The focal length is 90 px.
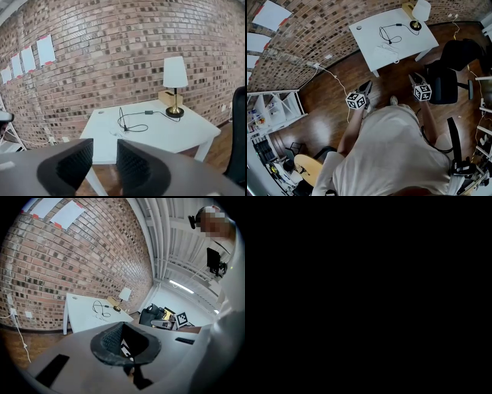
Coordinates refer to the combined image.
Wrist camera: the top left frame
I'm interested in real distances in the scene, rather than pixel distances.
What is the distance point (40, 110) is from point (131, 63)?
1220 mm

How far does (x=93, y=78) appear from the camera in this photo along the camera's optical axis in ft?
2.70

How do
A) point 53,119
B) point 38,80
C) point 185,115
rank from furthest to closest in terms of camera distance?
point 53,119 → point 38,80 → point 185,115

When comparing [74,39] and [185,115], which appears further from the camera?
[74,39]

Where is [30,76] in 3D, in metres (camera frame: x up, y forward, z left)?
(0.257, 0.730, 1.085)

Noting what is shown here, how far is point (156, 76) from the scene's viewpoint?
34.12 inches

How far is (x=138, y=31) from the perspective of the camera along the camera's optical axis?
2.400 feet

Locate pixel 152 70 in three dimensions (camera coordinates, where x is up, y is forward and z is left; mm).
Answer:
(256, 849, -290)

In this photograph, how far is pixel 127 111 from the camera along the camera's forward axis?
786 mm

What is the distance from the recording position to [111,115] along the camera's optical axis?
0.75 m

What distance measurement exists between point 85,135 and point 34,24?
132.6 centimetres

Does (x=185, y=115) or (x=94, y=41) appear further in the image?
(x=94, y=41)

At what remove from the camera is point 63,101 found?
86.4cm

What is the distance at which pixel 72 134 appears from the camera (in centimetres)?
99.5

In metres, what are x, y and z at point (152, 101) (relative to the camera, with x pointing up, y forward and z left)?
(-0.036, 0.901, -0.296)

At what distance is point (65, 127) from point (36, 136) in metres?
0.69

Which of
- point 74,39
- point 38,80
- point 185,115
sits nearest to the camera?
point 185,115

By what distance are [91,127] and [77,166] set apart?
0.59 m

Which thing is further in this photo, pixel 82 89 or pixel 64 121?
pixel 64 121

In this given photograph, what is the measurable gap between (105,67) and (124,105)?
409 mm

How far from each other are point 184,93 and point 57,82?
54.42 inches

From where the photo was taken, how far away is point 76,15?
0.62m

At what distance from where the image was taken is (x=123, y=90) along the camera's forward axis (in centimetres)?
88.1
